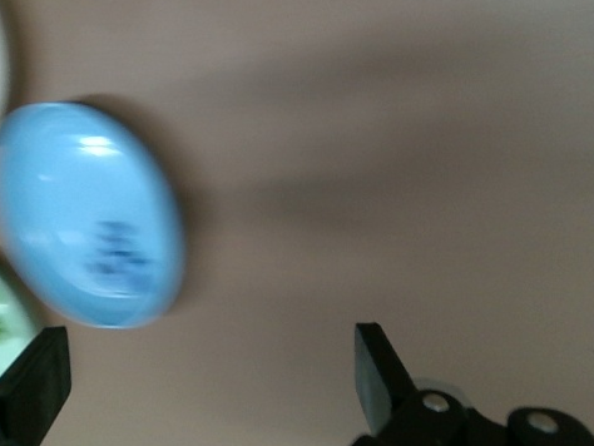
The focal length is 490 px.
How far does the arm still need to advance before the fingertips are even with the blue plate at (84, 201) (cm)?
roughly 24.2 cm
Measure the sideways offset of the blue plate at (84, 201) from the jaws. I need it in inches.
left 4.7 in
